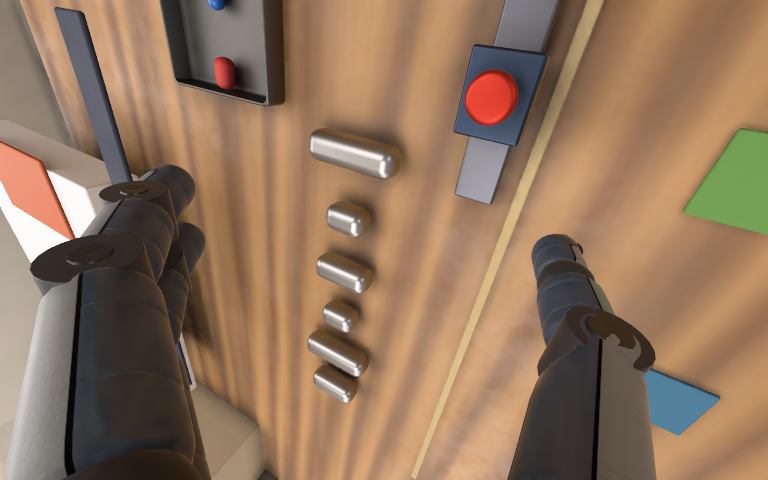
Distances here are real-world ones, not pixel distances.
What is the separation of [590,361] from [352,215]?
0.218m

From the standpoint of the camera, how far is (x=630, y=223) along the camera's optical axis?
0.651 feet

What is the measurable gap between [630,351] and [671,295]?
0.183 m

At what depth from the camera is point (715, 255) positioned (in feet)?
0.608

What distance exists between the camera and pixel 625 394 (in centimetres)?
6.3

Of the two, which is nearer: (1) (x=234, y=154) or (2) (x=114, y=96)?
(1) (x=234, y=154)

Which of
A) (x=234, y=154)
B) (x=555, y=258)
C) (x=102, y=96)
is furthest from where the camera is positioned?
(x=234, y=154)

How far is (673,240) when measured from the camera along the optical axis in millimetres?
192

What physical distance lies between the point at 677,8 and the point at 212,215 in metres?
0.446

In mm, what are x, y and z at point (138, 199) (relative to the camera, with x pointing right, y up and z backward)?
(-66, 11, -86)

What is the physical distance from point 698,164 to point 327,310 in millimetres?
307

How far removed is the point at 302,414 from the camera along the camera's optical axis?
1.693 feet

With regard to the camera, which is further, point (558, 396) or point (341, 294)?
point (341, 294)

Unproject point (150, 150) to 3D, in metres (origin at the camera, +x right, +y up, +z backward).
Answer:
(-0.301, 0.115, -0.408)

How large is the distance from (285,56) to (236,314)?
0.372 m

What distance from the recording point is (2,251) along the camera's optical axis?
0.636m

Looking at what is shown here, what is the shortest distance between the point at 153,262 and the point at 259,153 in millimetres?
273

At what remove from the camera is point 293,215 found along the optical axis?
0.335 metres

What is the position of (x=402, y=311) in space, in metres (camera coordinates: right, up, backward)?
(0.019, -0.072, -0.319)

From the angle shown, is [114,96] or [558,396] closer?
[558,396]

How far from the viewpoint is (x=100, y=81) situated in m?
0.217

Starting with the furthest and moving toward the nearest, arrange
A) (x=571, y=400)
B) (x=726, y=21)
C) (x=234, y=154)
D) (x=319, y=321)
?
1. (x=319, y=321)
2. (x=234, y=154)
3. (x=726, y=21)
4. (x=571, y=400)

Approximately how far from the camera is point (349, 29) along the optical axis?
229 mm
